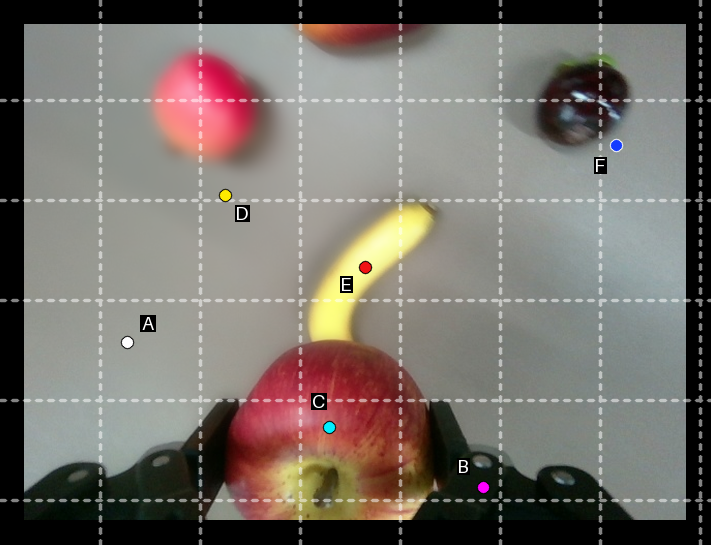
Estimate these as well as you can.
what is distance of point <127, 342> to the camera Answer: 0.456 m
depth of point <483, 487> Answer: 0.098 m
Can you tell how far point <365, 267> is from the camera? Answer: 0.356 m
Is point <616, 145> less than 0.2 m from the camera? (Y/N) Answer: N
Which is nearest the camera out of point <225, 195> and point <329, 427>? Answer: point <329, 427>
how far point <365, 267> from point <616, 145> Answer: 0.233 m
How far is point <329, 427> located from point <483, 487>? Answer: 0.044 m
